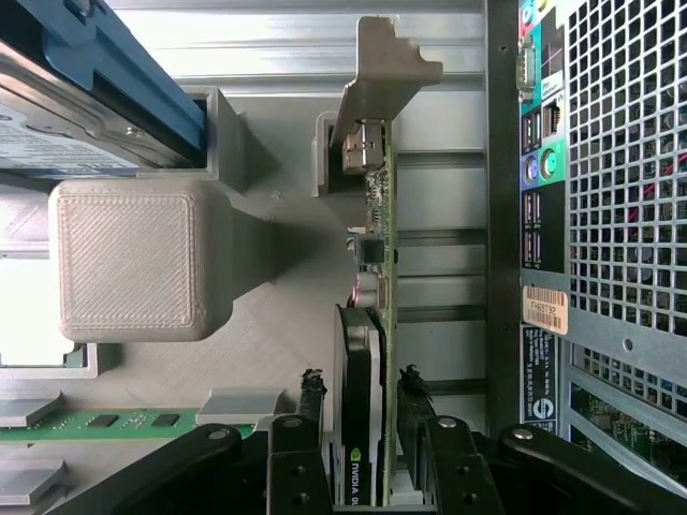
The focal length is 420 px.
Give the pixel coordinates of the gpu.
(373, 251)
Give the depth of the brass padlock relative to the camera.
Not in frame.
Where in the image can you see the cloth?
Cloth not found.
